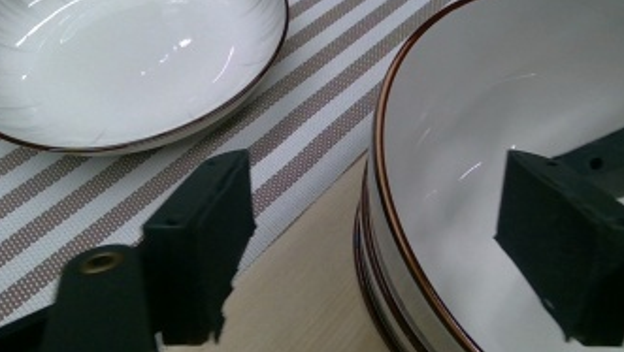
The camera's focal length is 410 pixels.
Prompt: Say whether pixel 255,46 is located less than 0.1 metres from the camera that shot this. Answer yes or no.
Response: no

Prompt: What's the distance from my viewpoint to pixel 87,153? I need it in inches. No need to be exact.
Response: 8 inches

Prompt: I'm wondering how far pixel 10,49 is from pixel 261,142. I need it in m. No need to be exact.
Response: 0.16 metres

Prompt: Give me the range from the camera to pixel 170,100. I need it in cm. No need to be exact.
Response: 24 centimetres

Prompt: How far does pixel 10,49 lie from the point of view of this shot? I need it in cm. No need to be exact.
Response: 25 centimetres

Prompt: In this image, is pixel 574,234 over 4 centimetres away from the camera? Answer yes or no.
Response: yes

